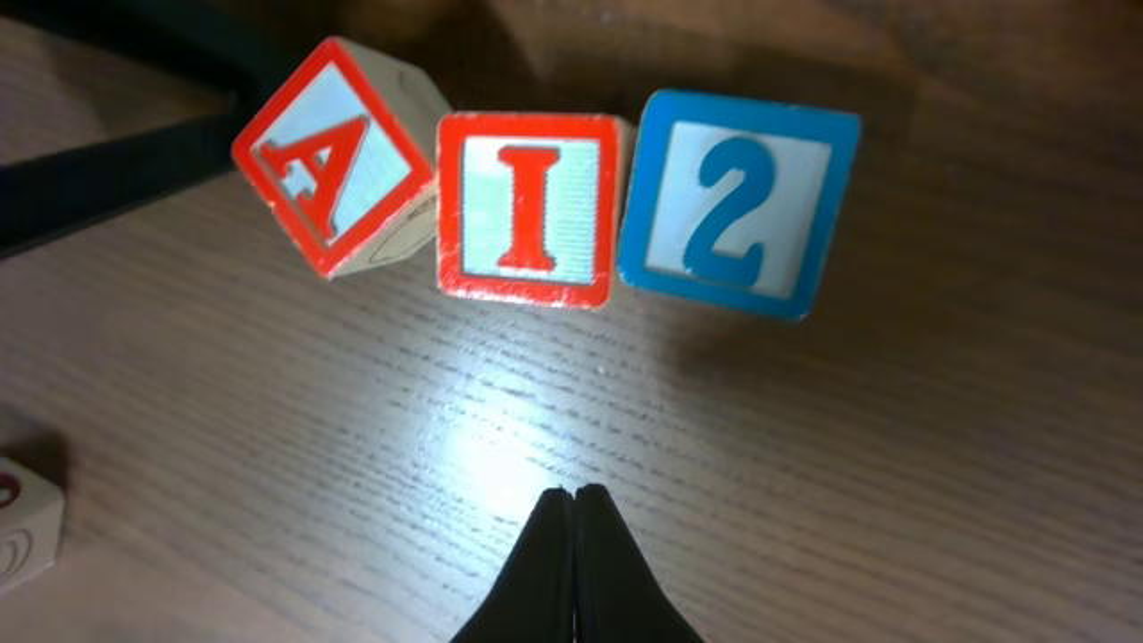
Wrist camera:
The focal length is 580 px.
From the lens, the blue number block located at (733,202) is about 8.5 cm away.
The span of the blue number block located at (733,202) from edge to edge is 2.9 cm.
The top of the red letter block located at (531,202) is 3.1 cm above the table.
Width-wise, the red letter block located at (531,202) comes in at 2.9 cm.
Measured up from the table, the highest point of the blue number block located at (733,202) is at 3.1 cm.
